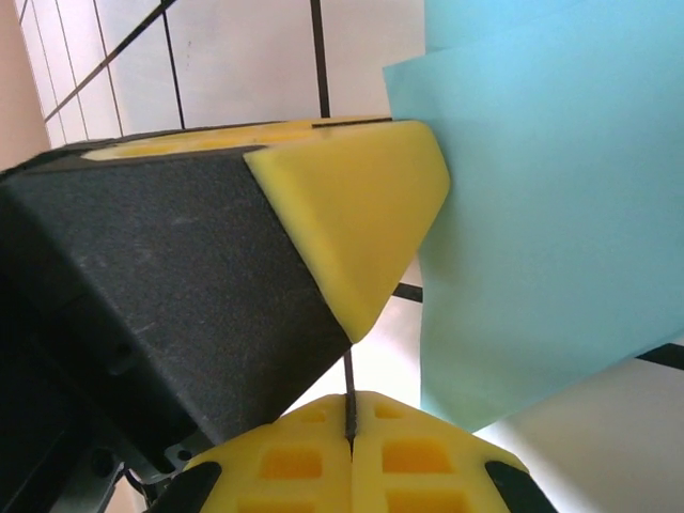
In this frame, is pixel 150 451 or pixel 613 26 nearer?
pixel 613 26

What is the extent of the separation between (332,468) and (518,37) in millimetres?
75

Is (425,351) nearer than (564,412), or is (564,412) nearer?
(564,412)

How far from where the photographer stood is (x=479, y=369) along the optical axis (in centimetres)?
9.3

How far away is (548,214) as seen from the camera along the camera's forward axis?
7.4cm

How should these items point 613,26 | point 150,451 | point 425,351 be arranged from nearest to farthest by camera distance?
point 613,26
point 150,451
point 425,351

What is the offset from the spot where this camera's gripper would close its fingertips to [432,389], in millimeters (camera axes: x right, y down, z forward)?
(21, -2, 12)

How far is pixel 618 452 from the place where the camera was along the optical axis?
74mm

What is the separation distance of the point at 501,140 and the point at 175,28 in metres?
0.151

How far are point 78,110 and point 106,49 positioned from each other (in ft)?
0.383

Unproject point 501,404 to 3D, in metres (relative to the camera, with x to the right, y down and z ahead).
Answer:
(0.034, 0.031, 0.090)

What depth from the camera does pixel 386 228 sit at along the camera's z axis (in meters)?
0.072

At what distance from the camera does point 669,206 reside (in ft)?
0.198

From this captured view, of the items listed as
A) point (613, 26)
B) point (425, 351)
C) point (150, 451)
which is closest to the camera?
point (613, 26)

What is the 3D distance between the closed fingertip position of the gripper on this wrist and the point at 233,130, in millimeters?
69

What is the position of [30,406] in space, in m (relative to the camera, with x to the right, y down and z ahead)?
(-0.051, 0.024, 0.069)

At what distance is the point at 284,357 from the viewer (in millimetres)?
69

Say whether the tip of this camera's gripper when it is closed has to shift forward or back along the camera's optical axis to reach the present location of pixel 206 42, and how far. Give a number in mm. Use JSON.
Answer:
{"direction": "forward", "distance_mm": 59}

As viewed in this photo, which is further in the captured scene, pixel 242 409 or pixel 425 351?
pixel 425 351

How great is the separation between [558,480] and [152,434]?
8.2 cm

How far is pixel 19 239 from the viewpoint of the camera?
6.1cm

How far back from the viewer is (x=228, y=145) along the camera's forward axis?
0.216ft

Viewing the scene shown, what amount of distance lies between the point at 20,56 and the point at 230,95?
500 mm

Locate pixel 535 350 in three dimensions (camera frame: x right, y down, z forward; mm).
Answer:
(38, 17, 82)

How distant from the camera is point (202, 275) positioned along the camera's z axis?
62 mm

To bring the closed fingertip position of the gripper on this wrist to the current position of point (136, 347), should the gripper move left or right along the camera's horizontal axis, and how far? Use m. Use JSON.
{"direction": "left", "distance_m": 0.034}

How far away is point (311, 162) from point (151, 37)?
176 mm
